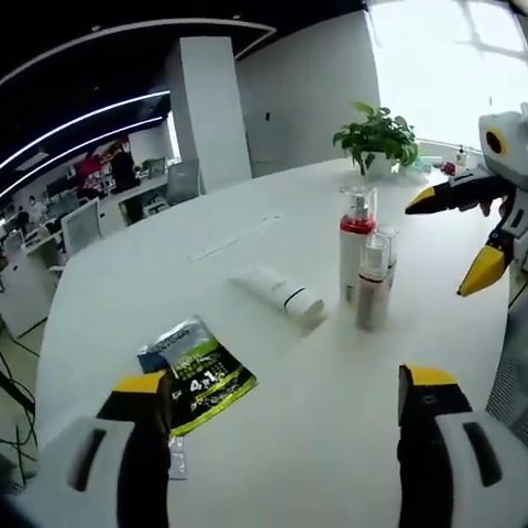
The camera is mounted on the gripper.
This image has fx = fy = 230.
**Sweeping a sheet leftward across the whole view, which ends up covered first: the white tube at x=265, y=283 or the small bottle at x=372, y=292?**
The small bottle.

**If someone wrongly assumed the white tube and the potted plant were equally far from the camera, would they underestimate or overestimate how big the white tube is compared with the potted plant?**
Overestimate.

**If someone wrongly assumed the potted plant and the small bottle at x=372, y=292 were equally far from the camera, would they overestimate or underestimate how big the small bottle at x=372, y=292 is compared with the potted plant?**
Overestimate.

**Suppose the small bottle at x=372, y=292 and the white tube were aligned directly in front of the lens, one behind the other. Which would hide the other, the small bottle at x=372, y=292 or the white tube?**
The small bottle.

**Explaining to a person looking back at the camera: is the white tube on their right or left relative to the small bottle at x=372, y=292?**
Right.

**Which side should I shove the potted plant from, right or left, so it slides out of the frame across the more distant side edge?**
Right.

